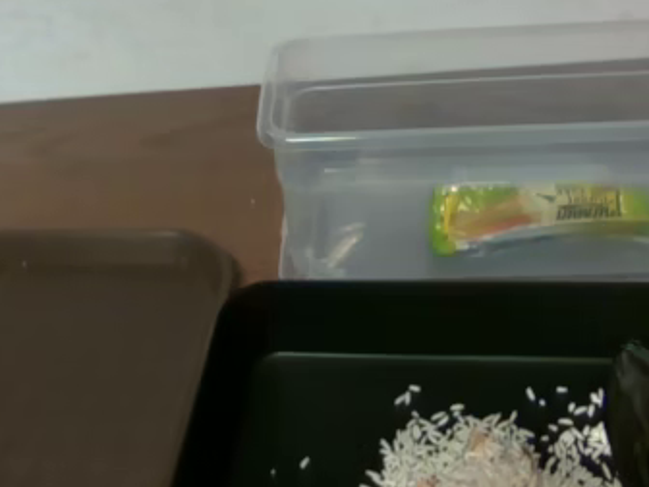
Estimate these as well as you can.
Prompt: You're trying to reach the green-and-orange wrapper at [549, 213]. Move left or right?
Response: right

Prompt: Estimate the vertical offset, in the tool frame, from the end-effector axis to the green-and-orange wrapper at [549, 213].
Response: 3.7in down

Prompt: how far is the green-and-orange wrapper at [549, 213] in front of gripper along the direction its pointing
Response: 9.2in

